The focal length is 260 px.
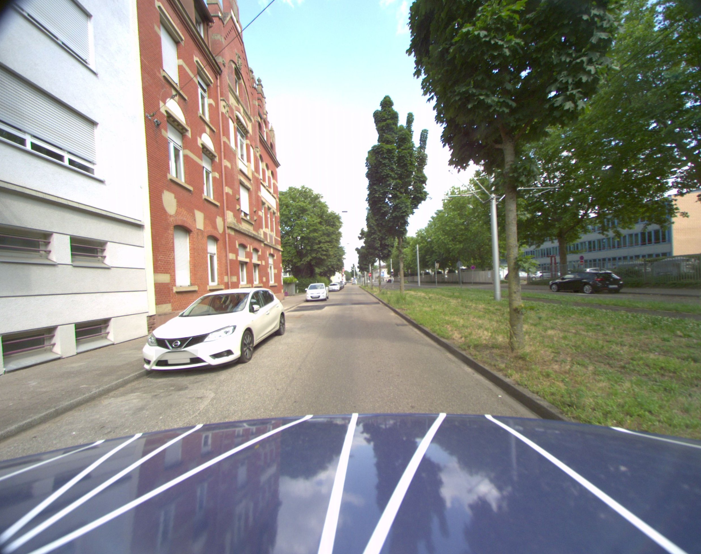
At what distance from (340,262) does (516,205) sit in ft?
213

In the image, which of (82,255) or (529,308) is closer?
(82,255)

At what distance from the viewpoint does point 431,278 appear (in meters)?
63.8

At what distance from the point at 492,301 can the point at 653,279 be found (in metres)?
13.5

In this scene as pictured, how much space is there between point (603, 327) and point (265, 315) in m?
8.92

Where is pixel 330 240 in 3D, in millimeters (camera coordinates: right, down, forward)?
(-3061, -5581, 39707)

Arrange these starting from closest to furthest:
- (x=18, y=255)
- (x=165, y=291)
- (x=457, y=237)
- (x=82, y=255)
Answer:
1. (x=18, y=255)
2. (x=82, y=255)
3. (x=165, y=291)
4. (x=457, y=237)

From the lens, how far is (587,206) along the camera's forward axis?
23.2m

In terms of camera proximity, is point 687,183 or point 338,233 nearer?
point 687,183

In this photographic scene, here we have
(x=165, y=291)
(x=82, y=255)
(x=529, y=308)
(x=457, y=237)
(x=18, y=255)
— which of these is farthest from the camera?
(x=457, y=237)

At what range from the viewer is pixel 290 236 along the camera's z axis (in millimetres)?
40438

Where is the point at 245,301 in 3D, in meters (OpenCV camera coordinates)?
(-2.55, 0.59, 6.34)

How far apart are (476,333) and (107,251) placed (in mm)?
10173

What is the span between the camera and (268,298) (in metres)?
7.50

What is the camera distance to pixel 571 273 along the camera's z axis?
23.9 m

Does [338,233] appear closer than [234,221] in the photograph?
No

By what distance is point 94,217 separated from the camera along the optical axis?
6.76 meters

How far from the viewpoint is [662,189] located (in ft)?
59.8

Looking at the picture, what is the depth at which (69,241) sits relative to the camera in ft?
20.4

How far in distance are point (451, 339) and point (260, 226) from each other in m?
16.0

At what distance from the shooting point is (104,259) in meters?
7.08

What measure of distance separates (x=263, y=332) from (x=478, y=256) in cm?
3931

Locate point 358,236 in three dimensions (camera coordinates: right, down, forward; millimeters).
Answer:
(1087, -5349, 34928)
